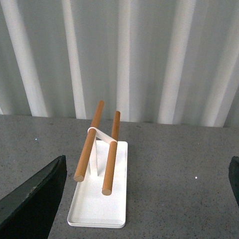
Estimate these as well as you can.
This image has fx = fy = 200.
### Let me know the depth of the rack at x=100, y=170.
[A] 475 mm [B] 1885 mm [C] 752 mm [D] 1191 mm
A

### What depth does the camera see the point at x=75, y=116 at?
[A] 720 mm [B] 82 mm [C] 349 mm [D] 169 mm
A

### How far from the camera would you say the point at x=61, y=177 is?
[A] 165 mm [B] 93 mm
B

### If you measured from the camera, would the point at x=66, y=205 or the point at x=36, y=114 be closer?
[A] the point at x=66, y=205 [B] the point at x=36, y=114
A

